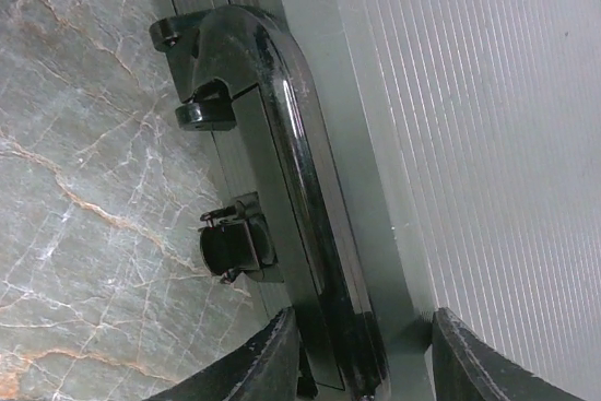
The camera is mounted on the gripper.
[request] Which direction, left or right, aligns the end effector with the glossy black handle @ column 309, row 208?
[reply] left
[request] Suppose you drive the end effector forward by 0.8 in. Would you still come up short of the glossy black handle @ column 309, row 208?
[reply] no
